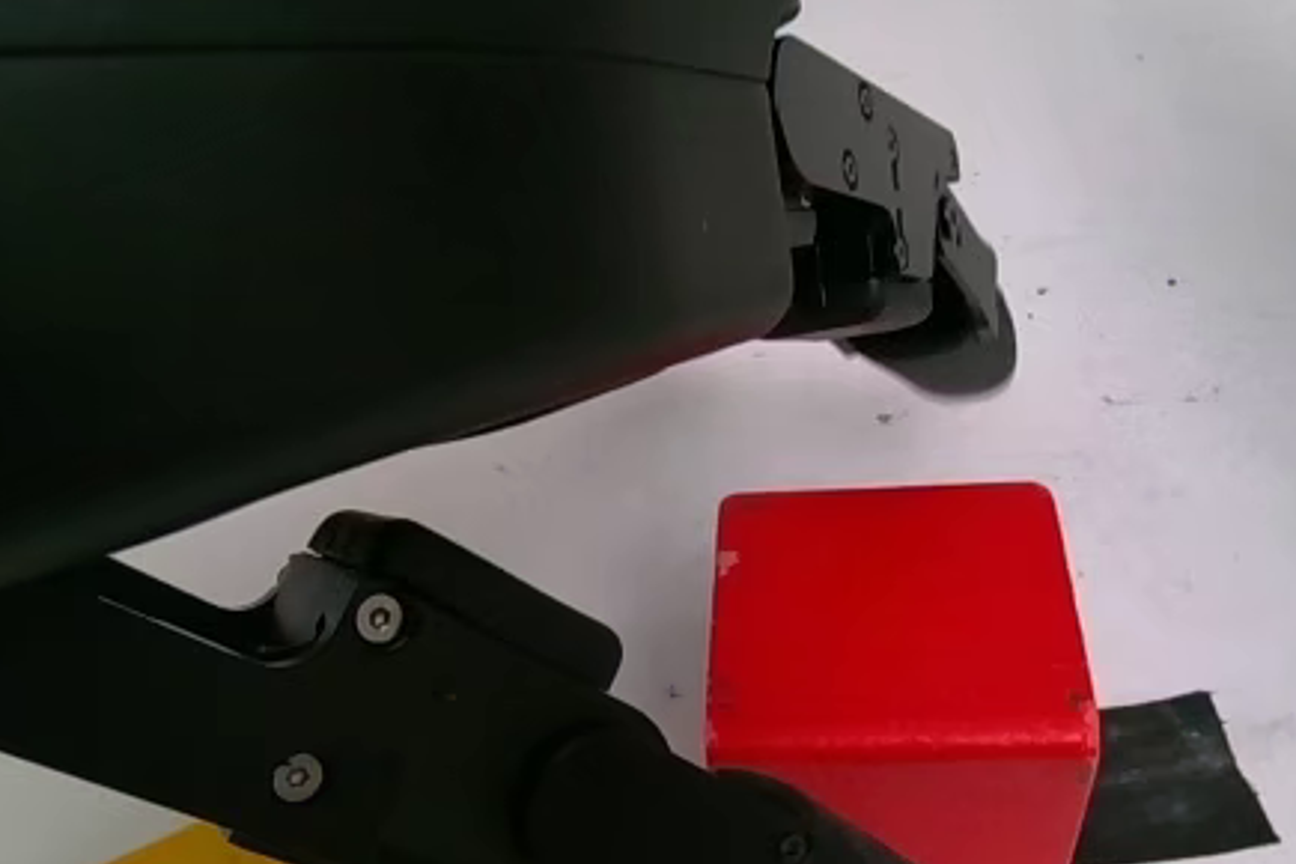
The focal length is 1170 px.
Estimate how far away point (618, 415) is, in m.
0.255
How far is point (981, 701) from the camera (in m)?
0.139
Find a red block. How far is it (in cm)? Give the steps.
Location: (895, 665)
Opposite edges: (710, 695), (1091, 695)
Apparent span = 1091 − 710 = 381 px
Physical span ≈ 4.6 cm
Distance = focal length × physical span ÷ apparent span = 1170 × 4.6 ÷ 381 = 14.1 cm
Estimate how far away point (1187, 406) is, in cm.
23.4
